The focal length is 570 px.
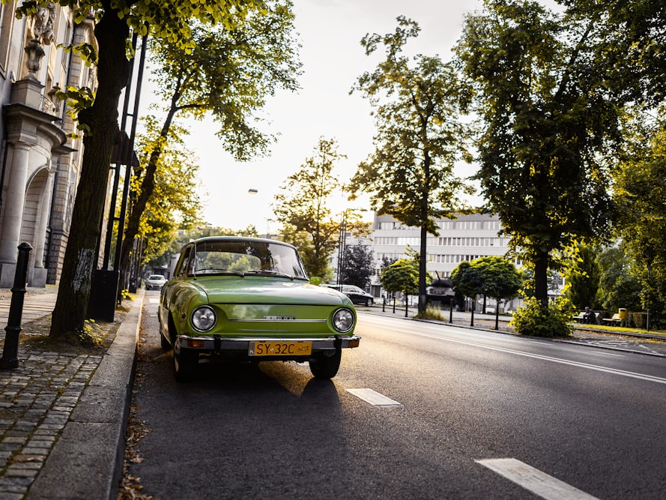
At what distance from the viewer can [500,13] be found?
22.8 metres

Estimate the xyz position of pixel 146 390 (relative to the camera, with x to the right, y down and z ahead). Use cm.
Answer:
(-183, 138, 565)

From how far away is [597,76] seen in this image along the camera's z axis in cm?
1556

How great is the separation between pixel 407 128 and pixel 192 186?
500 inches

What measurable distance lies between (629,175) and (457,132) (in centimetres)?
863

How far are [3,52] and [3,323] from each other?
14.9 m

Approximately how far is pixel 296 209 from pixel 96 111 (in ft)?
125

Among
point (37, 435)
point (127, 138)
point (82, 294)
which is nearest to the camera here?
point (37, 435)

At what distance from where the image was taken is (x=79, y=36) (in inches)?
1242

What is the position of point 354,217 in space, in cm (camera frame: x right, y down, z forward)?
(173, -260, 4504)

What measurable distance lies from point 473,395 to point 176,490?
3761 mm

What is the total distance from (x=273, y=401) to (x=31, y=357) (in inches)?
108

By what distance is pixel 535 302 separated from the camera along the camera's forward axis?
66.8 ft

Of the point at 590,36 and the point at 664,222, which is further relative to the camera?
the point at 664,222

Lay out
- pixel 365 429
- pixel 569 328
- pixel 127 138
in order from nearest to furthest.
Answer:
pixel 365 429
pixel 127 138
pixel 569 328

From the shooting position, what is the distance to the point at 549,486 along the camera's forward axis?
320 centimetres

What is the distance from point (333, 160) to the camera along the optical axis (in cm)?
4582

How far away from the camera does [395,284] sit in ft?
190

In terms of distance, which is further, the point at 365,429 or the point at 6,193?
the point at 6,193

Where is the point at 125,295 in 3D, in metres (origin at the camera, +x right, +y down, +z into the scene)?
(-8.66, 1.91, 24.00)

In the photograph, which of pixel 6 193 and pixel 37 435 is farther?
pixel 6 193

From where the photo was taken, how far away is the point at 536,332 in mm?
19485

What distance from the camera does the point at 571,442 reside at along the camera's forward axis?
422cm
